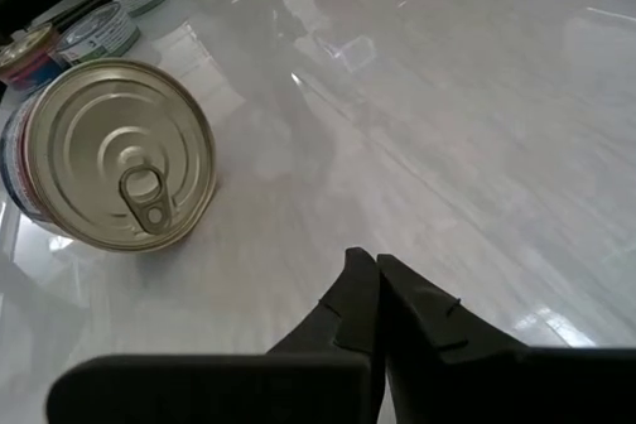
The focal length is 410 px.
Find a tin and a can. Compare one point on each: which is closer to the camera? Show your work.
Tin: pixel (120, 154), depth ≈ 17.4 cm
Can: pixel (102, 34), depth ≈ 42.2 cm
Comparison: 17.4 < 42.2
Closer to the camera: tin
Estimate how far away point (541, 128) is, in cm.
15.9
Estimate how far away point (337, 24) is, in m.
0.282
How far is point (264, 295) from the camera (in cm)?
16.3
